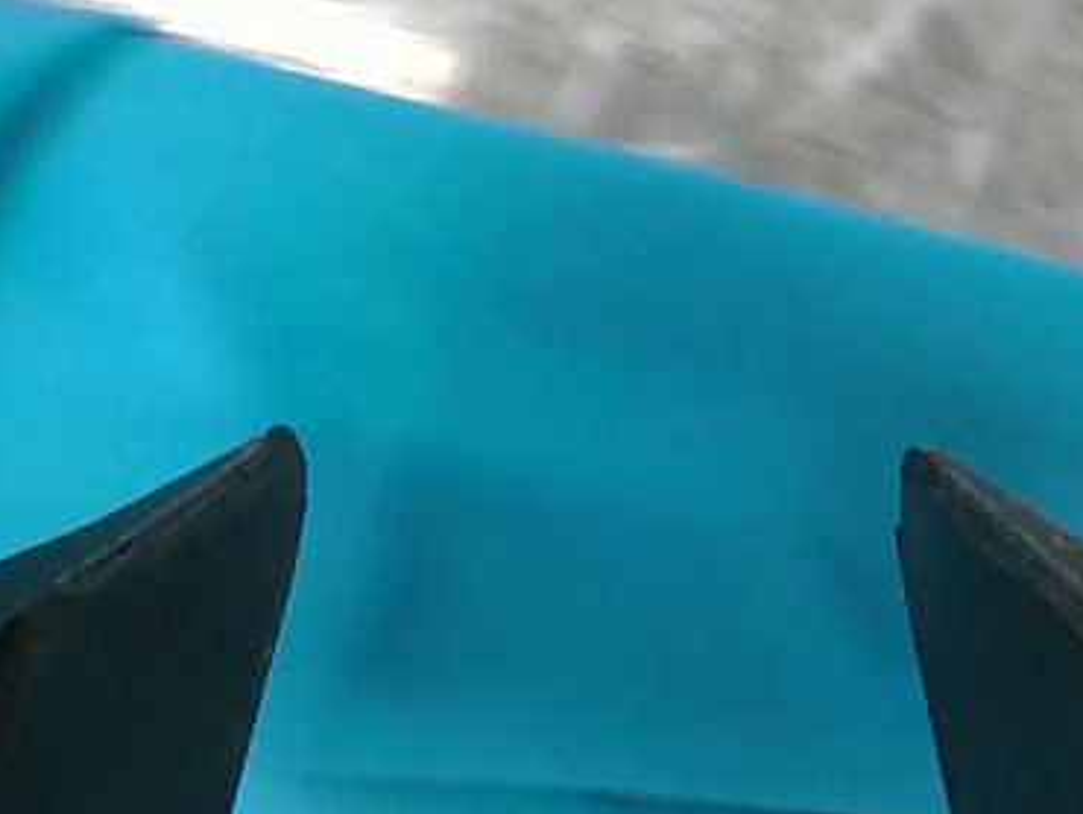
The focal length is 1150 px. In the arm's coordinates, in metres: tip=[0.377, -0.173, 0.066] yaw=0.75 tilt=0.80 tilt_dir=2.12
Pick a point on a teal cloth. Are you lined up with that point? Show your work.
Teal cloth: at (592, 765)
Spot straight below the gripper: (556, 410)
Offset right in the image ≈ 0.005 m
Offset up in the image ≈ -0.059 m
Image right, in the arm's axes = (cos(yaw), sin(yaw)) = (cos(0.75), sin(0.75)) = (0.732, 0.682)
Image up, in the arm's axes = (-sin(yaw), cos(yaw)) = (-0.682, 0.732)
Move = offset right · image right + offset up · image up = 0.005 · (0.732, 0.682) + (-0.059) · (-0.682, 0.732) = (0.044, -0.040) m
New position = tip + move = (0.377, -0.173) + (0.044, -0.040) = (0.421, -0.213) m
Distance to move = √(0.044² + (-0.040)²) = 0.059 m
Lined up (within 0.02 m)? 0.059 ≥ 0.02, so no
